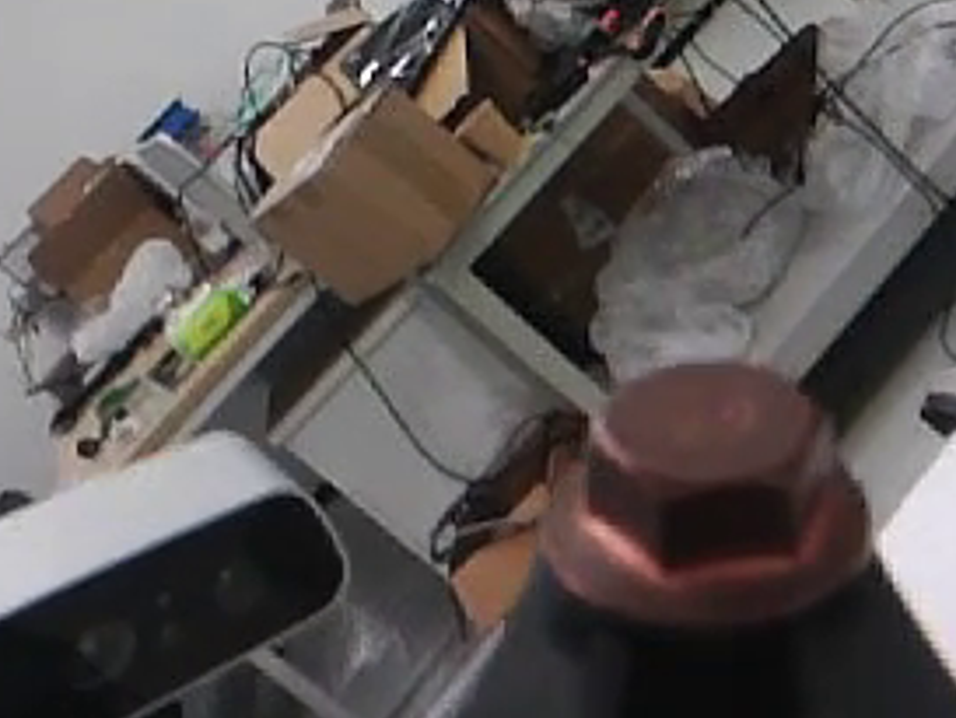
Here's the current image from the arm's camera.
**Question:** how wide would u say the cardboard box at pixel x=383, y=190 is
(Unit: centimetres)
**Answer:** Something like 26.4 cm.

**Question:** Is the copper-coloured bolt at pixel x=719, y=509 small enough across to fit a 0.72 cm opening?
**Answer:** Nope

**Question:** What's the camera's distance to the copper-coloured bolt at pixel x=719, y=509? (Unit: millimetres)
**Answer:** Its depth is about 99 mm.

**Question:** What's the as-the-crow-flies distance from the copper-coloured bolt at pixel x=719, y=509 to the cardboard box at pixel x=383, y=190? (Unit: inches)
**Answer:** It's about 84.9 in.

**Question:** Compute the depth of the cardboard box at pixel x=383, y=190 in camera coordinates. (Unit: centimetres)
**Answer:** Roughly 221.7 cm.

